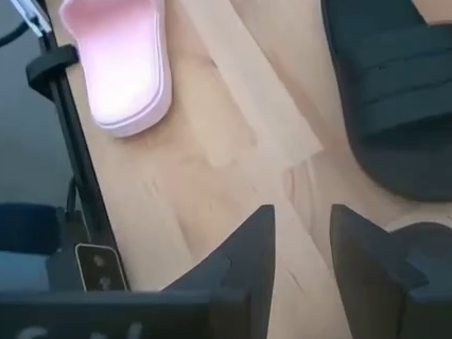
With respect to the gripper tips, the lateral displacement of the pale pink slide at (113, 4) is 174mm to the left.
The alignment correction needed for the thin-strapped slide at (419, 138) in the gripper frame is 98mm to the right and 21mm down.
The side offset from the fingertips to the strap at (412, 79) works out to 89mm to the right.
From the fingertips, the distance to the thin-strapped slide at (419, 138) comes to 179mm.
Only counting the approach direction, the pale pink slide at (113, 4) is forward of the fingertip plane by 281mm.
